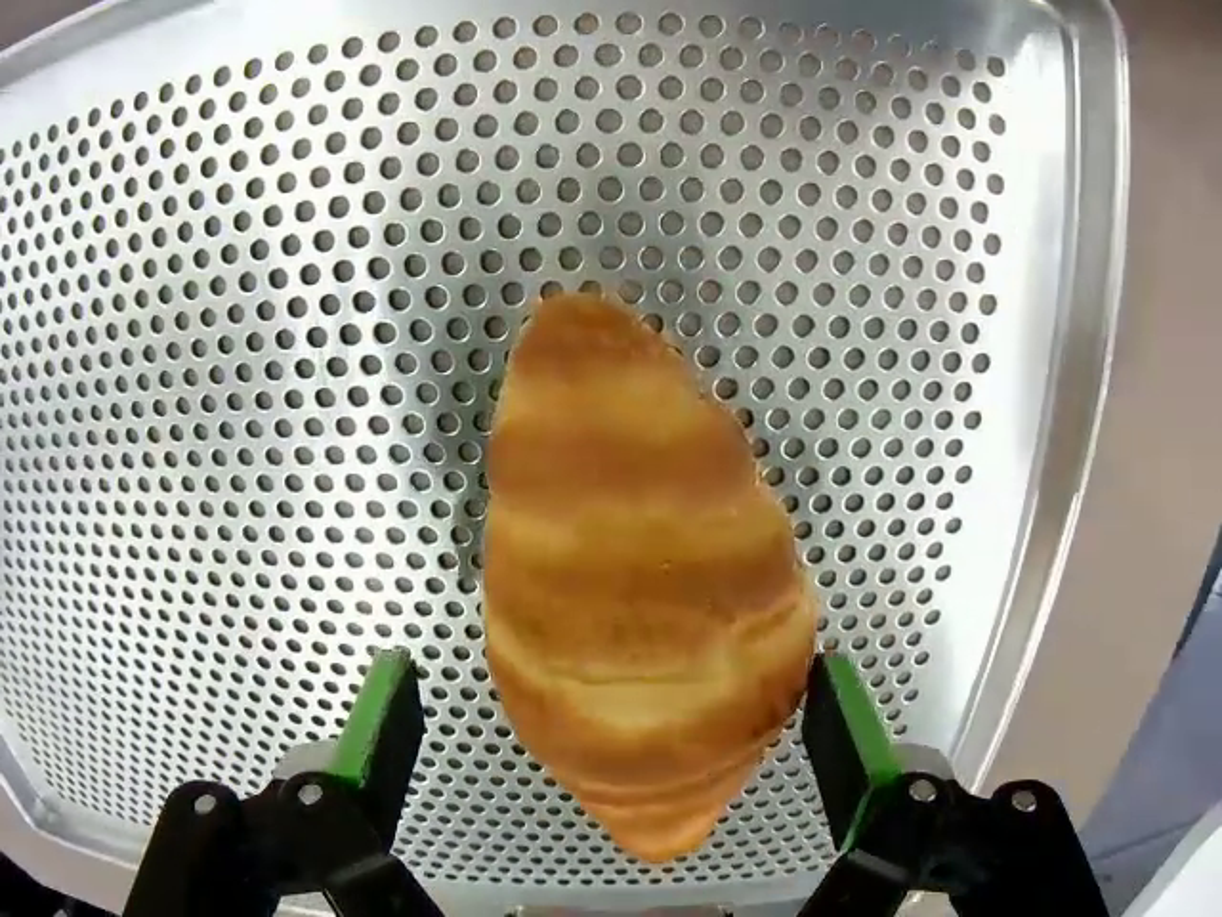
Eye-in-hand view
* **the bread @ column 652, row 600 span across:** 6.0 centimeters
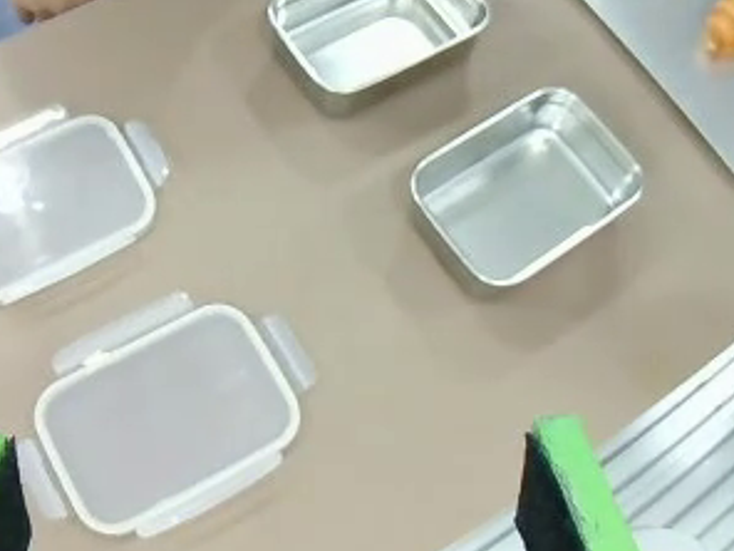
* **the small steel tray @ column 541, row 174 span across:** 13.1 centimeters
